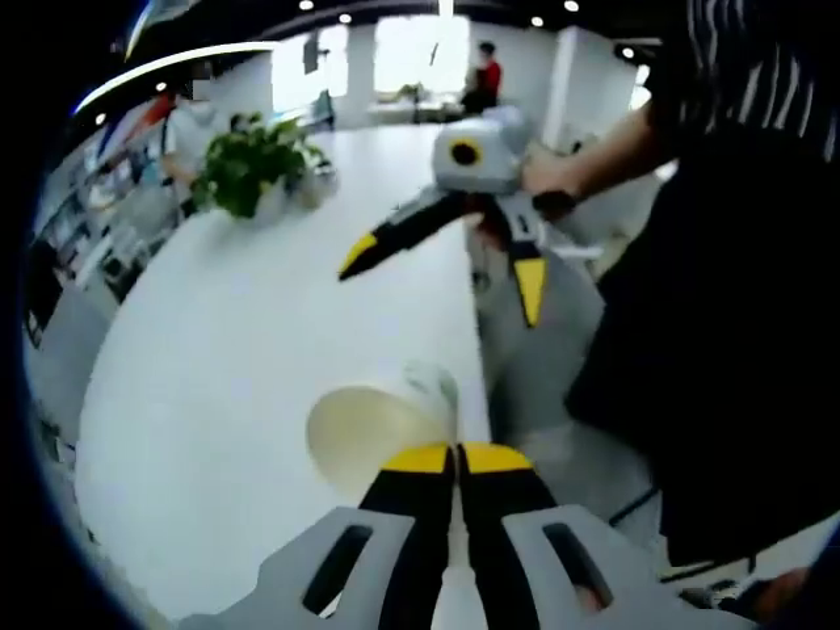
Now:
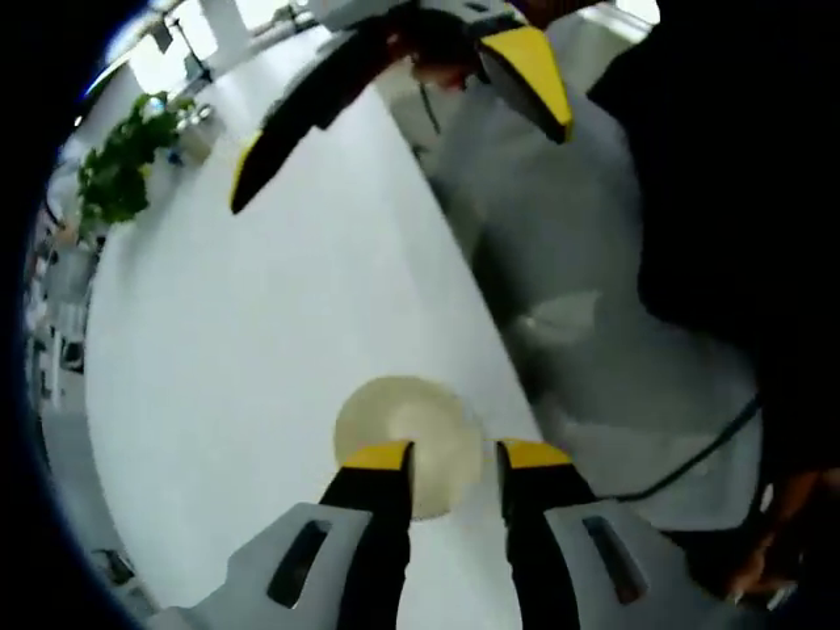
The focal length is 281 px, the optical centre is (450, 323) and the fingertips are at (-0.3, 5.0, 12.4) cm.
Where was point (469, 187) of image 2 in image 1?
[502, 329]
